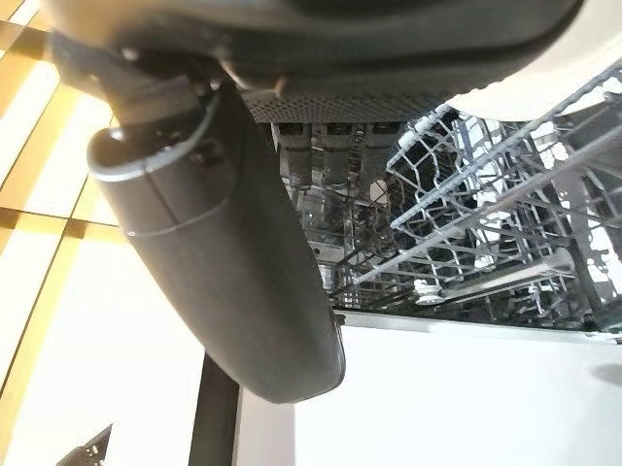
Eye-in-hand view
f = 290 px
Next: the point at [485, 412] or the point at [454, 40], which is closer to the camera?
point at [454, 40]
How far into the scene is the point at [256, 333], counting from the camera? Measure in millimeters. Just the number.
61
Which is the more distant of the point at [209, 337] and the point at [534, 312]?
point at [534, 312]
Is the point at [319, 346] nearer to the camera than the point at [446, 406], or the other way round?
point at [319, 346]
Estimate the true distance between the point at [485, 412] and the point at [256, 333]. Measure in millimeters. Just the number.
302
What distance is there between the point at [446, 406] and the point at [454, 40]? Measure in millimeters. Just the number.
289
